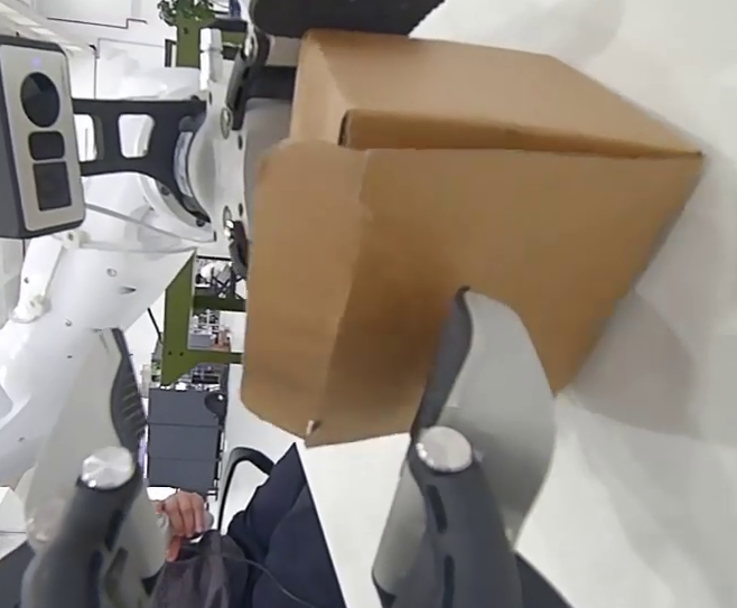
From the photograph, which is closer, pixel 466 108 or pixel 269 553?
pixel 466 108

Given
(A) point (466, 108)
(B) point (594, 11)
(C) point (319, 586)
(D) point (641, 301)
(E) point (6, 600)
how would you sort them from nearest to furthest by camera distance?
(E) point (6, 600) → (A) point (466, 108) → (D) point (641, 301) → (B) point (594, 11) → (C) point (319, 586)

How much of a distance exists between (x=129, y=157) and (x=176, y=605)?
801 mm

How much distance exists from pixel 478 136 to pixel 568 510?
0.374ft

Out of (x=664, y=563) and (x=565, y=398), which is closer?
(x=664, y=563)

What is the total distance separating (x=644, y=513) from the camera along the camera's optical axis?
136 millimetres

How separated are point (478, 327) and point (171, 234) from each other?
0.260 m

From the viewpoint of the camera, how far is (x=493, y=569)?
0.233 ft

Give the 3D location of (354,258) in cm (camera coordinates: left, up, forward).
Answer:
(0.4, 1.0, 11.6)

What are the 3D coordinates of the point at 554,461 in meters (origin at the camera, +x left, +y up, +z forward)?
(-0.057, -0.049, 0.171)

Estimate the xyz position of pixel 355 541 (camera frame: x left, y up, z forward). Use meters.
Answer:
(0.010, -0.166, 0.366)

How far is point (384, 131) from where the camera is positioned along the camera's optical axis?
0.113 meters

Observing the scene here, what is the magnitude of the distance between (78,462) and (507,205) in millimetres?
99

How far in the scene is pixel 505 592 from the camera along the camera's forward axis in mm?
69

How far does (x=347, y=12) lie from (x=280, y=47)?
0.089 feet

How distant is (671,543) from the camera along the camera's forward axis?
5.05 inches

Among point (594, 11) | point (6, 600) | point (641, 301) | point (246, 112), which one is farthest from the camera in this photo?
point (246, 112)

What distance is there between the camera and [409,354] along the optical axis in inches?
5.33

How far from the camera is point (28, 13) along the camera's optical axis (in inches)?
221.61

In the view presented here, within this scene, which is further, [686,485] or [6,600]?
[686,485]

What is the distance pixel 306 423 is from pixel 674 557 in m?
0.093

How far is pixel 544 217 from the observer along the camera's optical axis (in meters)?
0.125

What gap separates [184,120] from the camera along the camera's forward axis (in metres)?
0.250
